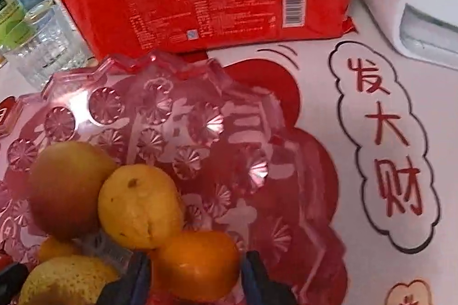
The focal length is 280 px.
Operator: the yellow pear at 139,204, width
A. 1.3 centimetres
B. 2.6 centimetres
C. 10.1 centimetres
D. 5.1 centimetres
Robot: D. 5.1 centimetres
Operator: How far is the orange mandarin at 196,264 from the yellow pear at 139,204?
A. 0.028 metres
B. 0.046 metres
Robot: B. 0.046 metres
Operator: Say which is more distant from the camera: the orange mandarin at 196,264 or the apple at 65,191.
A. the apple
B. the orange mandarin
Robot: A. the apple
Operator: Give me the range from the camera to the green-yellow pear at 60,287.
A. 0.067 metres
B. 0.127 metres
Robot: B. 0.127 metres
